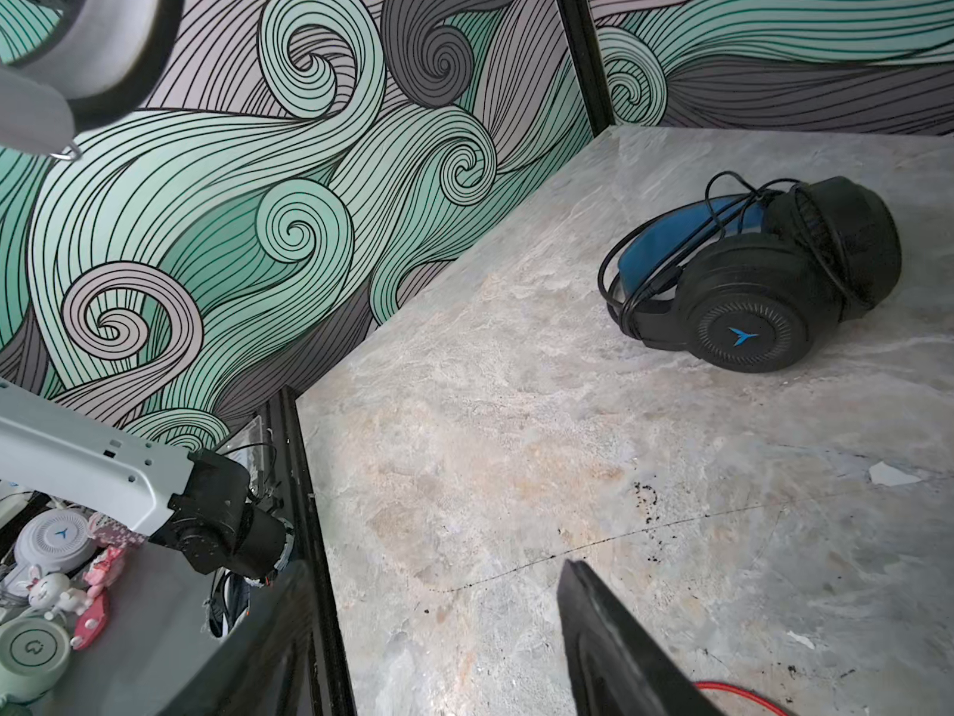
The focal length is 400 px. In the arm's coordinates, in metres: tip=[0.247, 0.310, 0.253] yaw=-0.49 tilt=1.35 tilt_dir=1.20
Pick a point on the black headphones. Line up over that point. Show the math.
Black headphones: pixel (777, 281)
Going straight down, the gripper lands: below the picture
Offset right in the picture: about 0.185 m
Offset up in the picture: about 0.194 m
Picture right, in the arm's axes = (cos(yaw), sin(yaw)) = (cos(-0.49), sin(-0.49)) = (0.882, -0.471)
Picture up, in the arm's axes = (-sin(yaw), cos(yaw)) = (0.471, 0.882)
Move = offset right * picture right + offset up * picture up = 0.185 * (0.882, -0.471) + 0.194 * (0.471, 0.882) = (0.255, 0.084) m
Target = tip + move = (0.247, 0.310) + (0.255, 0.084) = (0.502, 0.394) m
Length of the move = sqrt(0.255^2 + 0.084^2) = 0.268 m
Lined up before the move (within 0.02 m)? 0.268 >= 0.02, so no
